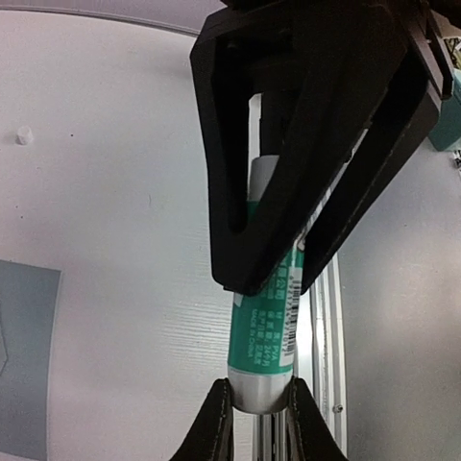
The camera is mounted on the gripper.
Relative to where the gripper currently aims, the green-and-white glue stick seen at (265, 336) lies 2 millimeters right and 25 millimeters up.
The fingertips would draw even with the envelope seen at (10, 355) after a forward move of 115 millimeters.
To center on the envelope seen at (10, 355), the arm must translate left.
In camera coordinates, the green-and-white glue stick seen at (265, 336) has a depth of 84 millimeters.
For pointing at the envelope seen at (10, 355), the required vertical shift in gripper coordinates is down.
